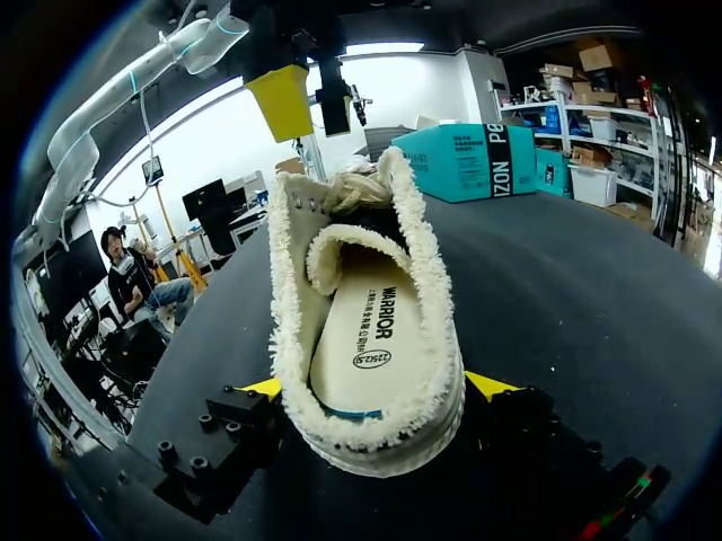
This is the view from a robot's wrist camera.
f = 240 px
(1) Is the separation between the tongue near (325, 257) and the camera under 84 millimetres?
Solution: No
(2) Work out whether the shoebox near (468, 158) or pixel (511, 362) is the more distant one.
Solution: I think the shoebox near (468, 158).
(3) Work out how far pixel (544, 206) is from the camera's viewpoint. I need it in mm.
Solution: Somewhere near 323 millimetres.
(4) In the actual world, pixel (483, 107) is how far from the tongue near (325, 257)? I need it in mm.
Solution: It comes to 4076 millimetres.
